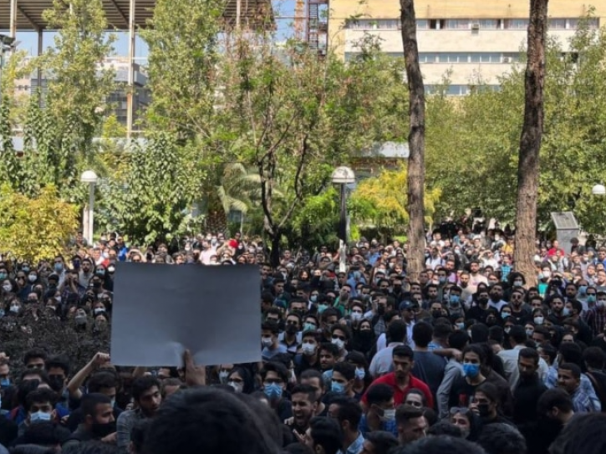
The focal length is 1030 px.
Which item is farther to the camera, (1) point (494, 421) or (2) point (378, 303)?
(2) point (378, 303)

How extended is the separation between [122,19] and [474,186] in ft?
94.7

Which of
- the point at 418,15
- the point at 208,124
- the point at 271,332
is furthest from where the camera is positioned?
the point at 418,15

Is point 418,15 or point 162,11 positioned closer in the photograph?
point 162,11

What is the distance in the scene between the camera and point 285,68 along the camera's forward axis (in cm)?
2362

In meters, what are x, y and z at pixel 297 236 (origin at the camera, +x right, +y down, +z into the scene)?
(-0.16, 0.29, 32.56)

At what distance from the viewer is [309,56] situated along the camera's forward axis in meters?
23.6

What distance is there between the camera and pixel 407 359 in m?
7.90

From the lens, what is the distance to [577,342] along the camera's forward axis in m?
10.2

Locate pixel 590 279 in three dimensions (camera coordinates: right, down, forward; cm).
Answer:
(574, 105, 2062)

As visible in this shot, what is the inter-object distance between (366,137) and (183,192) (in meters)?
6.38

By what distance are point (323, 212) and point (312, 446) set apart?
86.6ft

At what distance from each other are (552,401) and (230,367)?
10.2 feet

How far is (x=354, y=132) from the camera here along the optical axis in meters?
24.3

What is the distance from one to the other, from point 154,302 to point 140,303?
7 centimetres

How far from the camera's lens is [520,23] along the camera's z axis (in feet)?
223

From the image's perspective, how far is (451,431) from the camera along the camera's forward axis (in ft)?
18.6

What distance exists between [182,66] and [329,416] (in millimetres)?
35574

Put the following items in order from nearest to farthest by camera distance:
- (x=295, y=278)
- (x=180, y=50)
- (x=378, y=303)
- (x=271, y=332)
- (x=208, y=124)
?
(x=271, y=332) < (x=378, y=303) < (x=295, y=278) < (x=208, y=124) < (x=180, y=50)

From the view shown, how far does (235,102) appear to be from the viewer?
2381cm

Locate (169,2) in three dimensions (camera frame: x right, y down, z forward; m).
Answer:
(-5.68, -9.56, 43.88)

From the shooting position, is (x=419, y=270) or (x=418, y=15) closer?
(x=419, y=270)

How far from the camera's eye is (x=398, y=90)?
4609 centimetres
